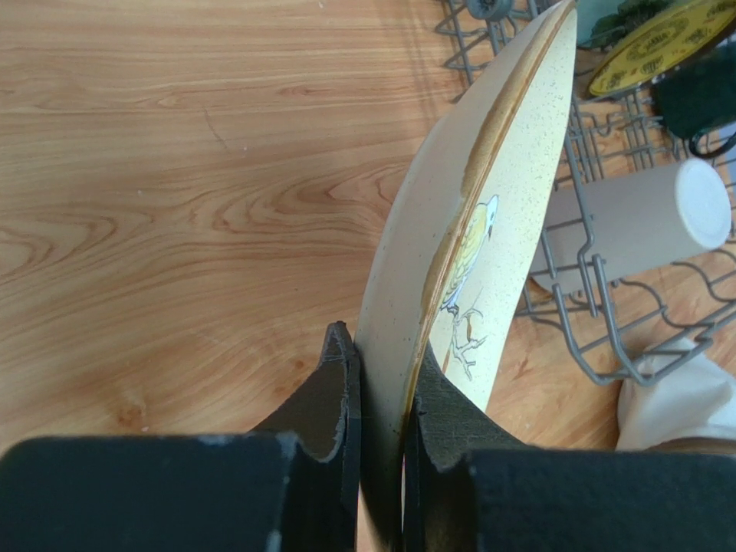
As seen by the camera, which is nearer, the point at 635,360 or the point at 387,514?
the point at 387,514

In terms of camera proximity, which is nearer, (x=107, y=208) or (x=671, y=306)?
(x=107, y=208)

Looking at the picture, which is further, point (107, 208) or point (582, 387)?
point (582, 387)

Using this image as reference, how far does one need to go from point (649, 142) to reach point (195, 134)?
0.492 metres

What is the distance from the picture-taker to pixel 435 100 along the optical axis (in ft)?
1.263

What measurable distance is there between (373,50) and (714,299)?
0.521 m

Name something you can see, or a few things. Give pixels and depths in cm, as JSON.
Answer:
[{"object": "cream plate", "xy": [430, 255], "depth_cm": 9.8}]

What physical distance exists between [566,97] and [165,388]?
0.232 metres

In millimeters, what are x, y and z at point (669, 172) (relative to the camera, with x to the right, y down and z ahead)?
(191, -66, 305)

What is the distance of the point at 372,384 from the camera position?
0.103 meters

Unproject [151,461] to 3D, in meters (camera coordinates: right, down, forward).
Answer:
(-0.014, 0.012, 0.033)

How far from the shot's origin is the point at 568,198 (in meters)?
0.349

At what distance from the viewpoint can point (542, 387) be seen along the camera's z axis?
1.332 feet

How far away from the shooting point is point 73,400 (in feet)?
0.771

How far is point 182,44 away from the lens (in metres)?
0.284

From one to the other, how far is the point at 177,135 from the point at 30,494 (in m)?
0.274

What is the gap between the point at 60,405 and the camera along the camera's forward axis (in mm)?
232

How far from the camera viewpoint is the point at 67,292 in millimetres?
240
